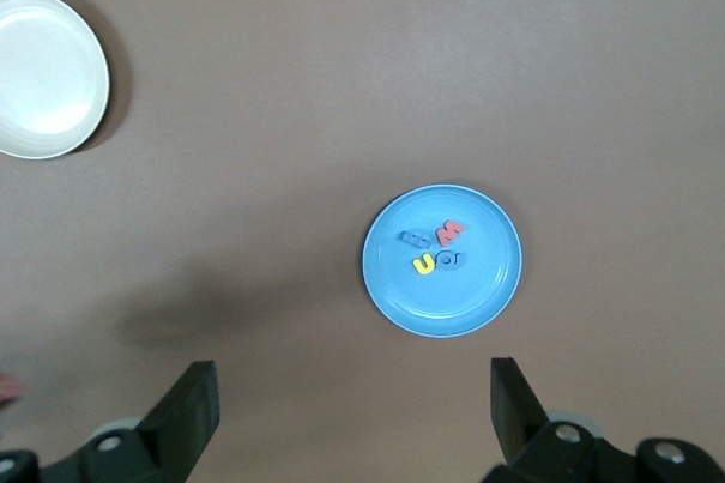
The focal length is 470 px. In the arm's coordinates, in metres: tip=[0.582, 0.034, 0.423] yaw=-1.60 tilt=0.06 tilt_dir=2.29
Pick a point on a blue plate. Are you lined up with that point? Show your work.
Blue plate: pixel (459, 237)
Going straight down, the gripper lands at: (388, 191)
Error right in the image ~ 0.090 m
Error up in the image ~ -0.059 m
Image right, in the arm's axes = (cos(yaw), sin(yaw)) = (cos(-1.60), sin(-1.60)) = (-0.029, -1.000)
Image up, in the arm's axes = (-sin(yaw), cos(yaw)) = (1.000, -0.029)
Move = error right * image right + error up * image up = 0.090 * (-0.029, -1.000) + (-0.059) * (1.000, -0.029) = (-0.062, -0.088) m
New position = tip + move = (0.582, 0.034) + (-0.062, -0.088) = (0.520, -0.054) m
Length of the move = sqrt((-0.062)**2 + (-0.088)**2) = 0.108 m
Lined up (within 0.02 m)? 0.108 >= 0.02, so no
